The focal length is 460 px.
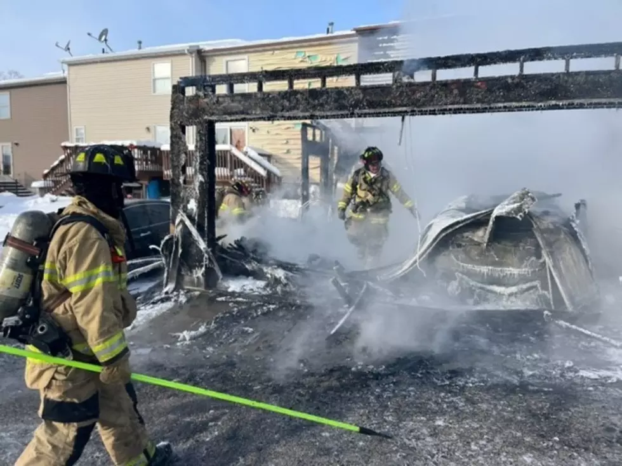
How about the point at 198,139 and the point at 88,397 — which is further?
the point at 198,139

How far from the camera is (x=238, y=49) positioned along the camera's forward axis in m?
19.2

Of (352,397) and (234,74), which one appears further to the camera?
(234,74)

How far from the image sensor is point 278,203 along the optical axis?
14.0 meters

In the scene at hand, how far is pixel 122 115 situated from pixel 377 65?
2023 centimetres

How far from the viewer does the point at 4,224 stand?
39.0ft

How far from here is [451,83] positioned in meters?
4.38

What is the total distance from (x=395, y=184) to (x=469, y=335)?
2672mm

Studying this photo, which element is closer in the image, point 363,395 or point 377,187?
point 363,395

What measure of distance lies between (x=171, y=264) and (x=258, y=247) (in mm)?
1399

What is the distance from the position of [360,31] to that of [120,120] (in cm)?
1232

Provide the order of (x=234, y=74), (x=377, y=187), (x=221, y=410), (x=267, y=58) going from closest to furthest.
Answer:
(x=221, y=410), (x=234, y=74), (x=377, y=187), (x=267, y=58)

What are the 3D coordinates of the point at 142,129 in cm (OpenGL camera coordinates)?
(-788, 487, -2145)

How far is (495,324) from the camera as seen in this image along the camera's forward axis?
14.3 feet

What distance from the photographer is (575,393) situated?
3240mm

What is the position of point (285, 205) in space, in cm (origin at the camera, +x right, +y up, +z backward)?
(-77, 82, -1382)

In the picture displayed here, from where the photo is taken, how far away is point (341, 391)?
11.1 ft

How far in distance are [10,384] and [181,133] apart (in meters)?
3.15

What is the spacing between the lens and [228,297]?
5465 mm

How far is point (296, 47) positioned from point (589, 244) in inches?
577

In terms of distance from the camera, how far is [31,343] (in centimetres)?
223

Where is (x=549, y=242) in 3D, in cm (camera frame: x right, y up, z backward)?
(240, -10, -461)

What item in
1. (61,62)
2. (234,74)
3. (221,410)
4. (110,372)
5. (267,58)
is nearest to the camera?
(110,372)
